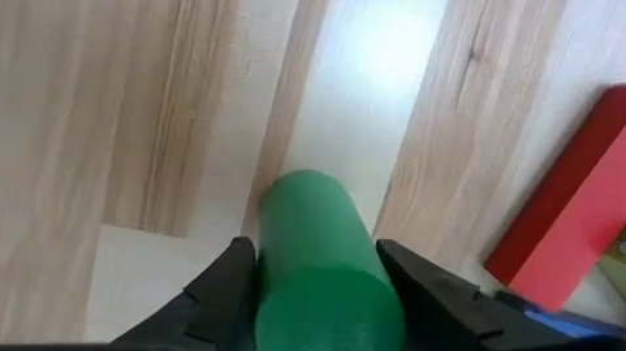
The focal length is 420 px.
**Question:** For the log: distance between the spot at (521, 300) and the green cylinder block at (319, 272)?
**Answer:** 11.0 centimetres.

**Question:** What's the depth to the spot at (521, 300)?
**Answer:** 15.5 centimetres.

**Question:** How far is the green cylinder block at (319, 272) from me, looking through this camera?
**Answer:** 7.7 centimetres.

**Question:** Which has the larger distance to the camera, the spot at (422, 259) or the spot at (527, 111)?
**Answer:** The spot at (527, 111).

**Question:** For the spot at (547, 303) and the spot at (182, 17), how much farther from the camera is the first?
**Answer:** 3.0 centimetres.

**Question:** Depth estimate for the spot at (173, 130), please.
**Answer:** 12.2 centimetres.

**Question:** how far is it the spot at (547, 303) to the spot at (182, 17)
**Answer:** 14.6 centimetres.

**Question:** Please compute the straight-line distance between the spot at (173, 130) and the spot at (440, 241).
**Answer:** 9.6 centimetres.

